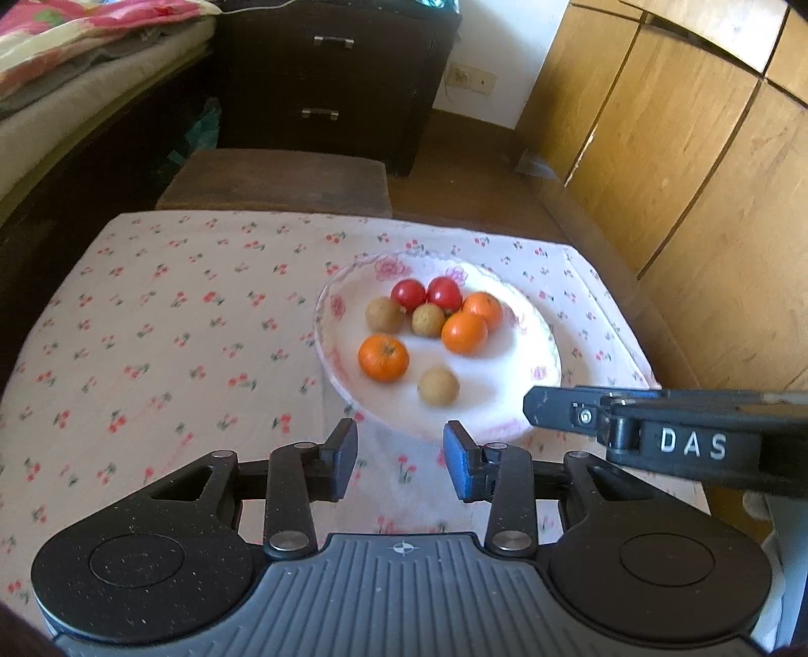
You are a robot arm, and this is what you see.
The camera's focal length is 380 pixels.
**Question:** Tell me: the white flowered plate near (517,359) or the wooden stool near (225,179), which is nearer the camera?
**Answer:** The white flowered plate.

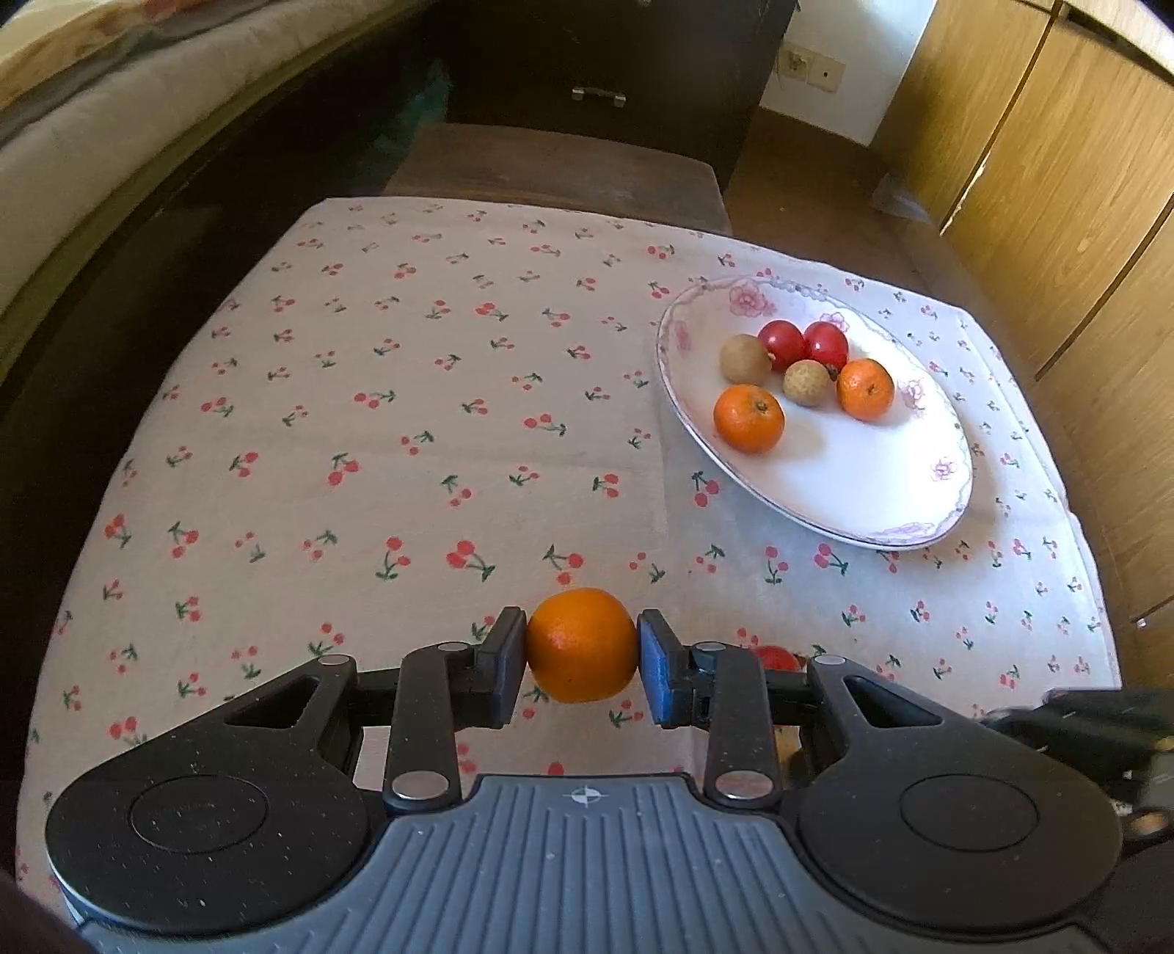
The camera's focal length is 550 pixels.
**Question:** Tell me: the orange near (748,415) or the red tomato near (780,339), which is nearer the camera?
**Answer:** The orange.

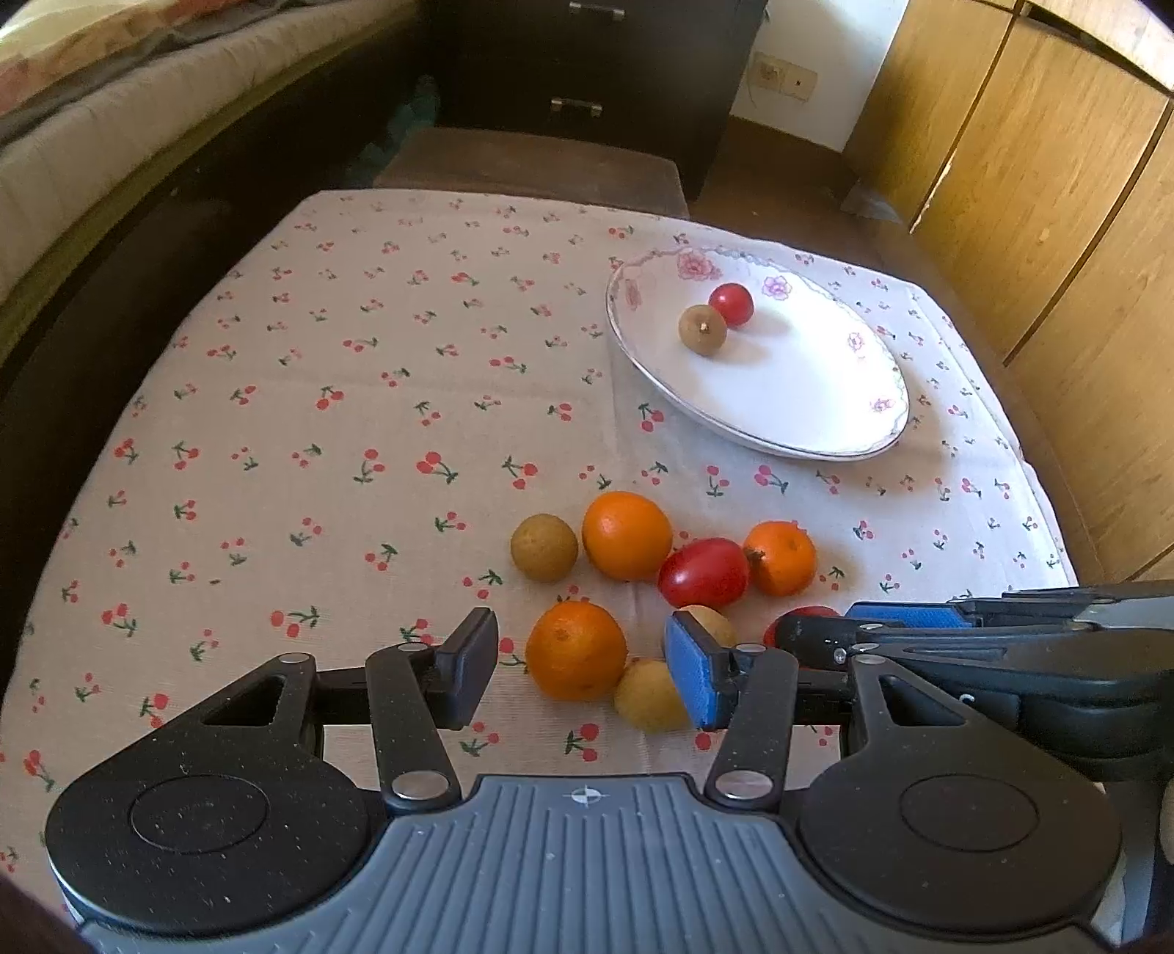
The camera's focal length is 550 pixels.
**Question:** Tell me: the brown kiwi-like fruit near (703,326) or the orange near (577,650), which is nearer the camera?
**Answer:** The orange.

